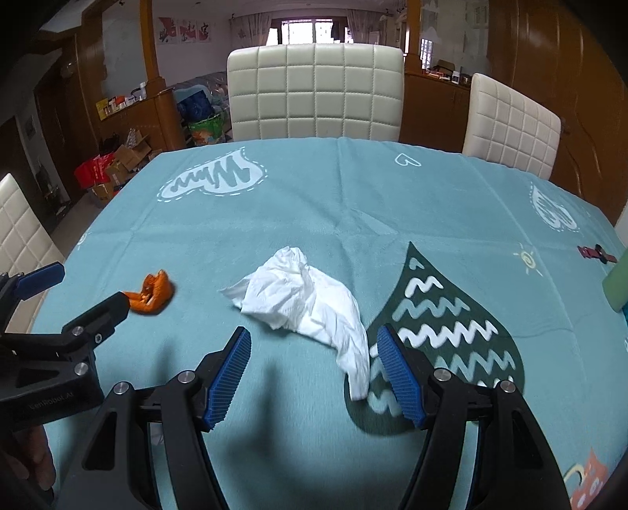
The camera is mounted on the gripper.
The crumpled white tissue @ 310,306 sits fifteen centimetres from the camera.
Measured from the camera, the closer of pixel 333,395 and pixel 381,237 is pixel 333,395.
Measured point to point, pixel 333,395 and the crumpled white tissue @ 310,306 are six centimetres apart.
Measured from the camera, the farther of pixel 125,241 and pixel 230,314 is pixel 125,241.
